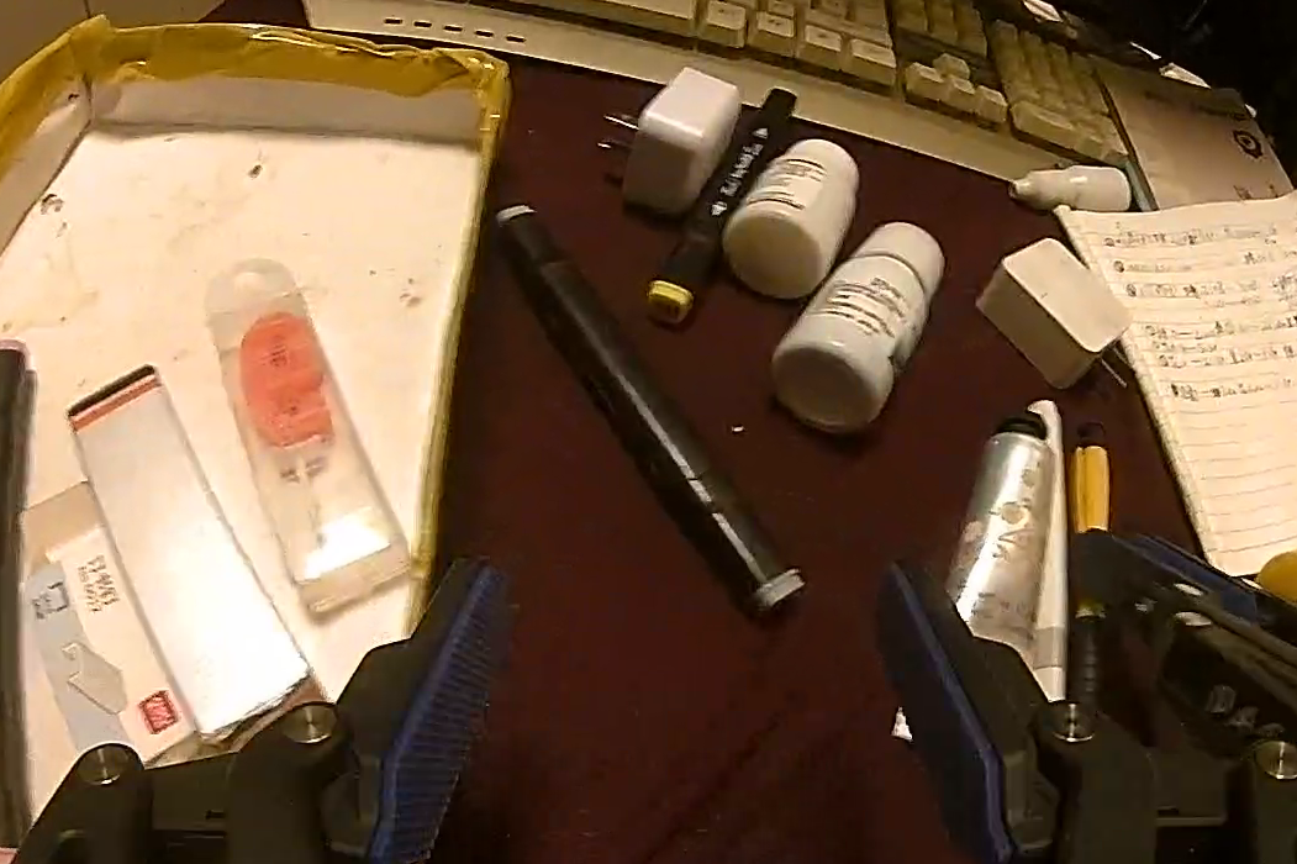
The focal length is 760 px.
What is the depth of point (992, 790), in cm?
6.9
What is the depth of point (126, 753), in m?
0.065
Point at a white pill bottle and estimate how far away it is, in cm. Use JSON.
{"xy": [860, 326], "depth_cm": 20.3}
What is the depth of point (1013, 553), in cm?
19.2
